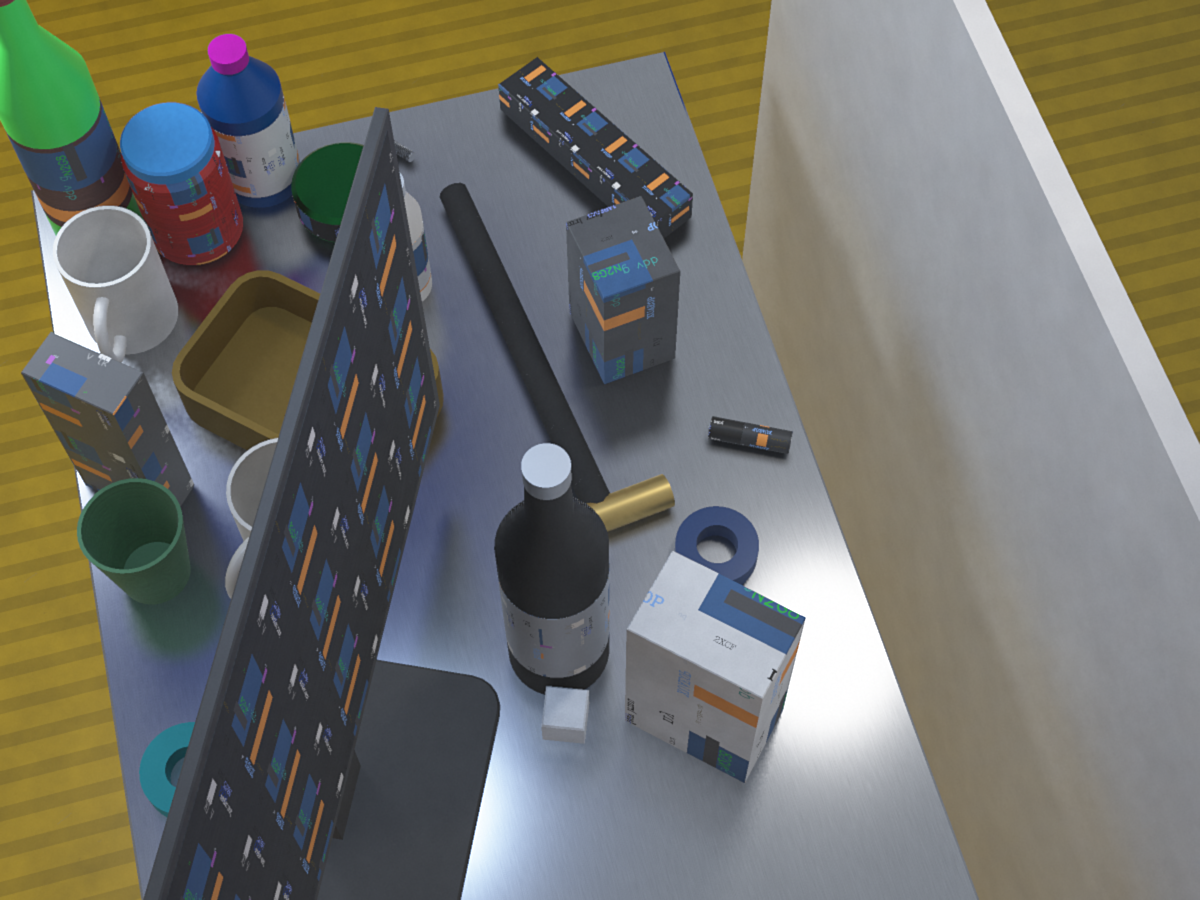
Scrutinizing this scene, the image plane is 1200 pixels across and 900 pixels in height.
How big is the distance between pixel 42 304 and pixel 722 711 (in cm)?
156.8

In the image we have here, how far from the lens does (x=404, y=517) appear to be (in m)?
1.279

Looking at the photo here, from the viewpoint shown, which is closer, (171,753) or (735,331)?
(171,753)

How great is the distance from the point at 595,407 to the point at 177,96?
141.9 centimetres

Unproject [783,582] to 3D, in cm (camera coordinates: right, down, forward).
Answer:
(14.0, 10.1, 138.7)

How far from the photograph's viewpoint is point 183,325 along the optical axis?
149.7 centimetres

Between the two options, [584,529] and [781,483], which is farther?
[781,483]

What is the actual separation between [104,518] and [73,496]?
41.08 inches

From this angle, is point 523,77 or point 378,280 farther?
point 523,77

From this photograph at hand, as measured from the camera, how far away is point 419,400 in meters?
1.268

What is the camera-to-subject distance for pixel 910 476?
155.6 cm

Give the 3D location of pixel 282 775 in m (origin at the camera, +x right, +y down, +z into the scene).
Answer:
(-0.180, 0.185, 1.031)

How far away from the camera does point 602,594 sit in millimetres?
1226

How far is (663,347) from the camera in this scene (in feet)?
4.775

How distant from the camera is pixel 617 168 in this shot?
5.001 ft

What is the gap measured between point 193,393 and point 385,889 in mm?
413

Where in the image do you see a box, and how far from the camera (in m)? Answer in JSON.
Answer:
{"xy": [105, 417], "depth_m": 1.269}

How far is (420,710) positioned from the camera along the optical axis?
1331 mm
